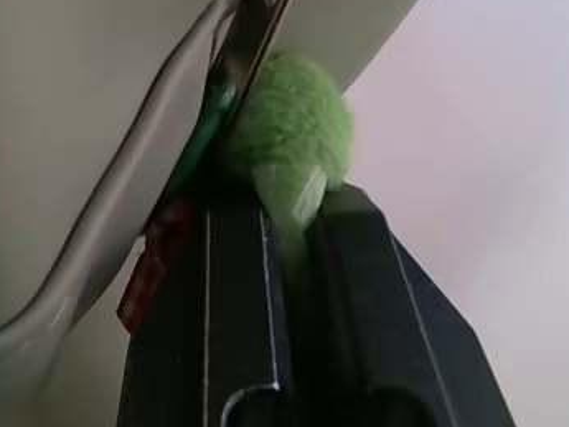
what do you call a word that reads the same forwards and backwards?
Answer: a word that reads the same both ways is called a palindrome.
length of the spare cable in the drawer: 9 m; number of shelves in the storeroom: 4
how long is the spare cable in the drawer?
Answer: 9 m
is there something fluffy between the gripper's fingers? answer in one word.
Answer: yes
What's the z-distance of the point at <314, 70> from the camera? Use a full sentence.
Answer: The distance between the camera and the point at <314, 70> comes out to 8.3 centimeters.
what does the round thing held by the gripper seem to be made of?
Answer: fuzzy, plush-like material
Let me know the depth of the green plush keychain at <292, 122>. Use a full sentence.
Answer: The green plush keychain at <292, 122> has a depth from the camera of 7.7 centimeters.
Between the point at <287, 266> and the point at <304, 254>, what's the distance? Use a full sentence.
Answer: The distance separating the point at <287, 266> and the point at <304, 254> is roughly 0.2 centimeters.
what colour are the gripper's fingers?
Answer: black
